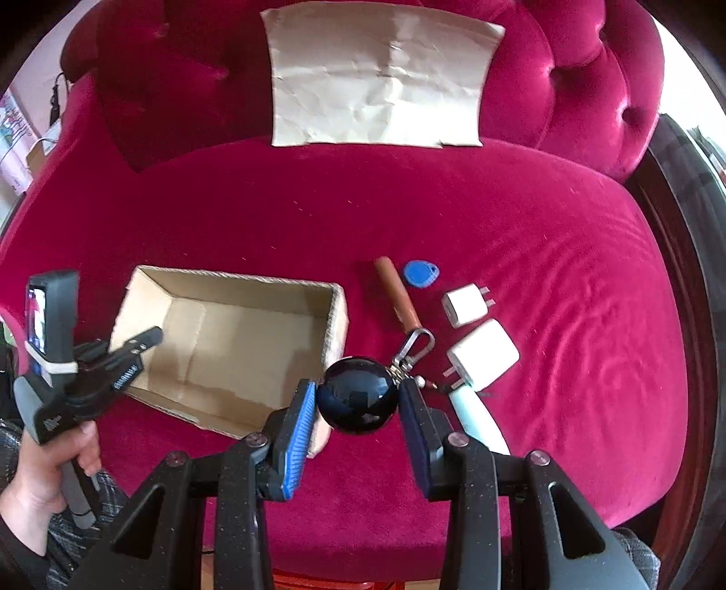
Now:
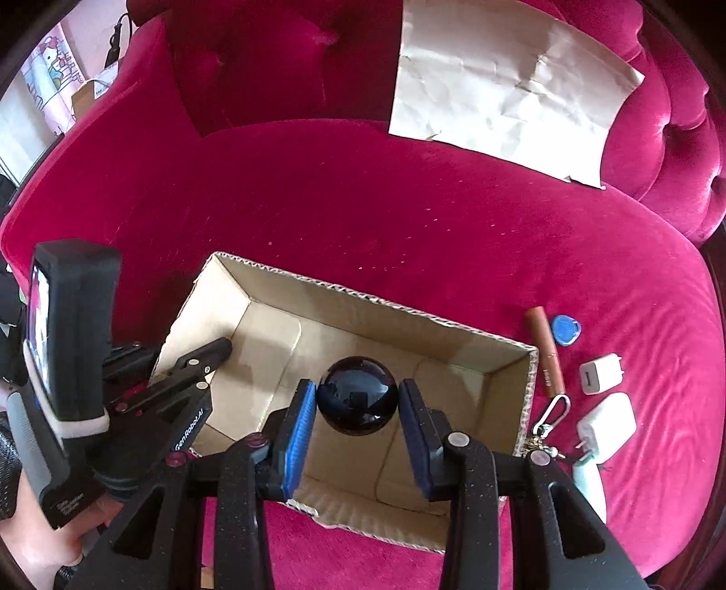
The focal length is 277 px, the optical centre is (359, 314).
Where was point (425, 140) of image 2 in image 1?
[303, 144]
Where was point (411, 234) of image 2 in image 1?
[281, 224]
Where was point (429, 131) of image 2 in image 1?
[306, 136]
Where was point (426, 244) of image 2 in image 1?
[292, 229]
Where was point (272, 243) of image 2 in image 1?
[186, 252]
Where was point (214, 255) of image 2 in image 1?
[138, 268]
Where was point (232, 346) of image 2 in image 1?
[162, 331]
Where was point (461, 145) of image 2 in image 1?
[334, 141]
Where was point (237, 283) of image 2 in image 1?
[160, 286]
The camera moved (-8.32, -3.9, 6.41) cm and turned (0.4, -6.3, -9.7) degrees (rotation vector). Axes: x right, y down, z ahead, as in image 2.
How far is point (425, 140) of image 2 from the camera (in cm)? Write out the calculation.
In image 1: (303, 144)
Lens distortion: too large to triangulate
Depth ~ 28.8 cm
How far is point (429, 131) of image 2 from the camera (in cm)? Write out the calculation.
In image 1: (306, 136)
Lens distortion: too large to triangulate
Depth ~ 28.4 cm
